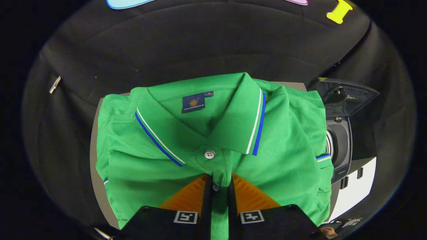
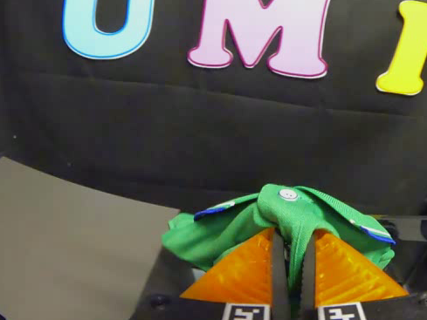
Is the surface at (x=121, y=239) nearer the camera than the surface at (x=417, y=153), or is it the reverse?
the surface at (x=121, y=239)
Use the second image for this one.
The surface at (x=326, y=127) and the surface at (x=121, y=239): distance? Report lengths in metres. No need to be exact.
0.62 m
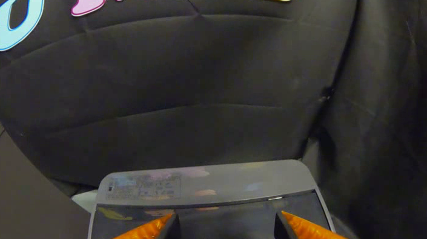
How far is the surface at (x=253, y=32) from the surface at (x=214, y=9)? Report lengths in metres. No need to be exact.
0.15 m
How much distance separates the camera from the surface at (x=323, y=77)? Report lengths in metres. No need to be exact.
0.67 m
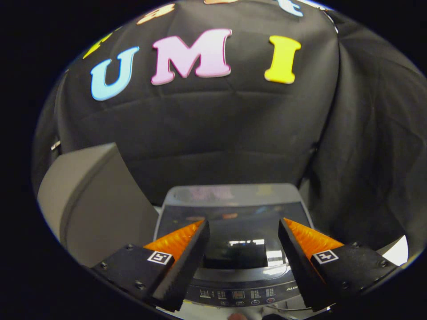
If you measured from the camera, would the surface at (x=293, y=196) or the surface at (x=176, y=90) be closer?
the surface at (x=293, y=196)
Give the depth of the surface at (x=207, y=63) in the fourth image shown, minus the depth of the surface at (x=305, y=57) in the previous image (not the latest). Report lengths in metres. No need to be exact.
-0.12 m
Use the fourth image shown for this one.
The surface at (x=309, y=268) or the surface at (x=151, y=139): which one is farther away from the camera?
the surface at (x=151, y=139)
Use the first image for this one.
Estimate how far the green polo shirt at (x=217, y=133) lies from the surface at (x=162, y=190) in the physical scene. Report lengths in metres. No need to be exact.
0.10 m
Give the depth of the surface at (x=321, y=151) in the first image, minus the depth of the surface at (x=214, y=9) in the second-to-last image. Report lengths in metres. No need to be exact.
-0.34 m
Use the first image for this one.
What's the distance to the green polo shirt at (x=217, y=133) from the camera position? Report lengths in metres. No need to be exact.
0.14 m
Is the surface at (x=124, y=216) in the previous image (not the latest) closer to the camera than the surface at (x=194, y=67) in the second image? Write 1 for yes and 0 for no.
1
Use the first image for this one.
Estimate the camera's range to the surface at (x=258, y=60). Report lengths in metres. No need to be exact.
0.65 m
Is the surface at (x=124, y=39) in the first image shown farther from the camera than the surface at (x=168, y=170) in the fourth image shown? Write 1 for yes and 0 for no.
0
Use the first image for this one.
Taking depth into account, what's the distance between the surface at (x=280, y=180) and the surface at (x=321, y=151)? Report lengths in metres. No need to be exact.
0.08 m
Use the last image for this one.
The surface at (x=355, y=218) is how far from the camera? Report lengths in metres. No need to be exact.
0.41 m
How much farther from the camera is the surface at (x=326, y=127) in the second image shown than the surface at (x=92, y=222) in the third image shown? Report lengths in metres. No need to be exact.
0.50 m
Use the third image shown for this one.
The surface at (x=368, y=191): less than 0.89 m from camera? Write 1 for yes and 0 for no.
1
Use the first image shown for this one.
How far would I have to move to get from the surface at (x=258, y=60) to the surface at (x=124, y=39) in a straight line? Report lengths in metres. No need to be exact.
0.68 m
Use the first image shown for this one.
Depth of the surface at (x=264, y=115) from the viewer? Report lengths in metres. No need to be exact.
0.15 m
